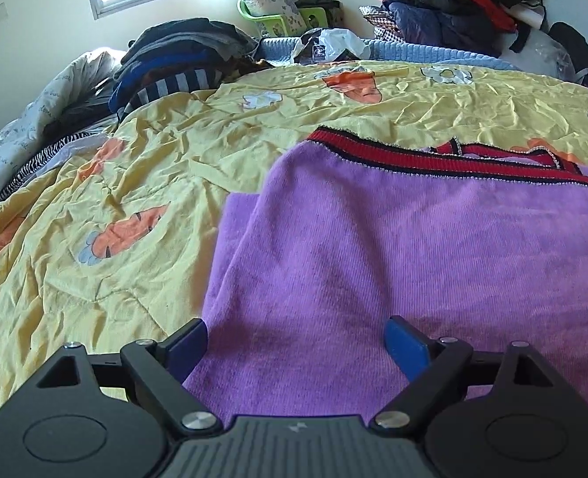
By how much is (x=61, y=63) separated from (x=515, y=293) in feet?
6.833

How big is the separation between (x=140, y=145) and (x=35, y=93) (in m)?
1.642

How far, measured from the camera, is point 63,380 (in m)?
0.073

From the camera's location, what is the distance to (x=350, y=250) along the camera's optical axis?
18.9 centimetres

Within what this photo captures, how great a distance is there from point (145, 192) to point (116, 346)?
0.612ft

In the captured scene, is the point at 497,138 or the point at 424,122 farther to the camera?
the point at 424,122

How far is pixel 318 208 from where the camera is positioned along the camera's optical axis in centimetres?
21.5

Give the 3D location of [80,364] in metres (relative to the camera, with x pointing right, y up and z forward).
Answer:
(-0.061, -0.036, 0.075)

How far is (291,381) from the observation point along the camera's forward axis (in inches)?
5.64

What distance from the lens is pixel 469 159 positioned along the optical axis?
0.253 metres

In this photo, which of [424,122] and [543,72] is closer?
[424,122]

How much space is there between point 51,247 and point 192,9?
2.118 metres

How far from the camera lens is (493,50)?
1.152 metres

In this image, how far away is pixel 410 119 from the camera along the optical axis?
35.9 cm

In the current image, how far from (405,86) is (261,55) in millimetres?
685

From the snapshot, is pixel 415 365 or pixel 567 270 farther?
pixel 567 270

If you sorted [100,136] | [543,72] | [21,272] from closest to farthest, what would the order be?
[21,272] < [100,136] < [543,72]

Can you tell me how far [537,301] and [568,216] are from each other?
0.347 ft

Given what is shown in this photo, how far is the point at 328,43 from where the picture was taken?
667mm

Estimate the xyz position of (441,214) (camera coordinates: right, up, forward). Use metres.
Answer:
(0.102, 0.017, 0.213)

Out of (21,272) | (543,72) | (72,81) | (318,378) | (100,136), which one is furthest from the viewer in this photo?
(543,72)

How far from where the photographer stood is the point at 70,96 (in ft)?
2.398

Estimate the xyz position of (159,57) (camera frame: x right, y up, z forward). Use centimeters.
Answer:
(-26.3, 35.5, 53.8)
